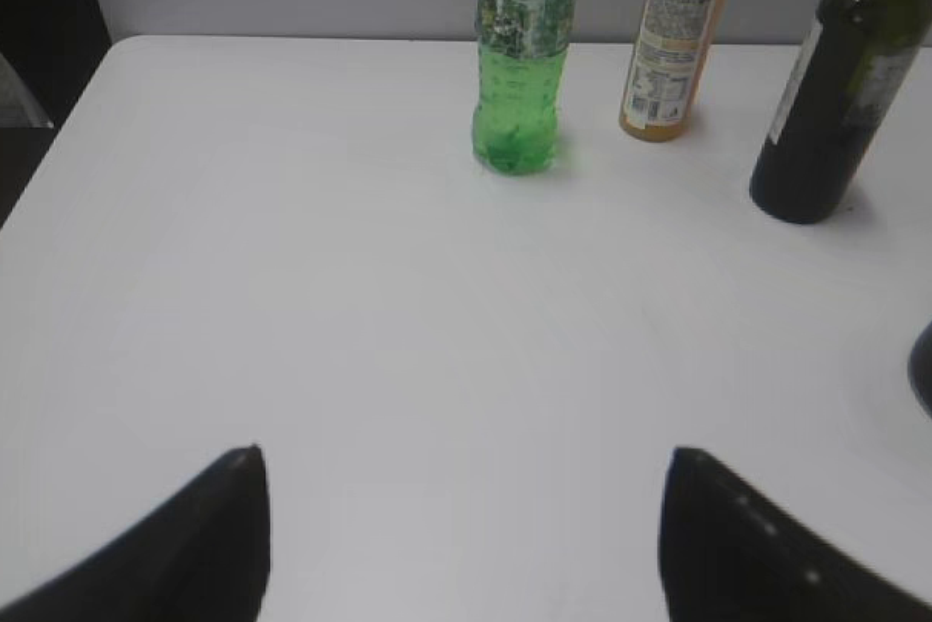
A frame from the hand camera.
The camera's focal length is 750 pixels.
**Question:** How far ahead of your fingertips is the bottle at (x=872, y=19), counting only the way the gripper faces? In m, please. Leave out the unit.
**Answer:** 0.345

**Question:** Tell me the horizontal and vertical moves to align the end effector with the bottle at (x=872, y=19). In m, please.
**Answer:** 0.227 right / 0.073 up

